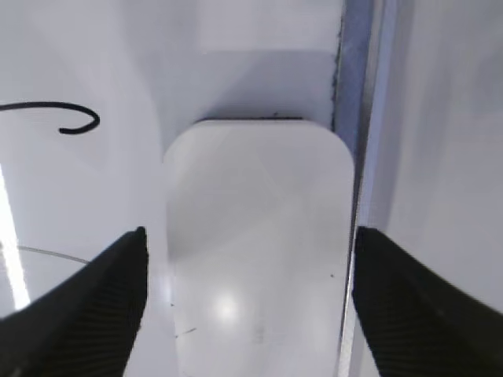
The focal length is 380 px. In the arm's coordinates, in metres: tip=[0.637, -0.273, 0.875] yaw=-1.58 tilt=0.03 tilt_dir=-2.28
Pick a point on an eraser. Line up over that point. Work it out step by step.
Eraser: pixel (259, 173)
Where the gripper would land: (248, 239)
Offset right in the image: about 0.004 m
Offset up in the image: about 0.023 m
Image right, in the arm's axes = (cos(yaw), sin(yaw)) = (cos(-1.58), sin(-1.58)) = (-0.009, -1.000)
Image up, in the arm's axes = (-sin(yaw), cos(yaw)) = (1.000, -0.009)
Move = offset right * image right + offset up * image up = 0.004 * (-0.009, -1.000) + 0.023 * (1.000, -0.009) = (0.023, -0.004) m
Target = tip + move = (0.637, -0.273) + (0.023, -0.004) = (0.660, -0.277) m
Length of the move = sqrt(0.023^2 + (-0.004)^2) = 0.023 m
Lined up to begin with (within 0.02 m)? 0.023 >= 0.02, so no
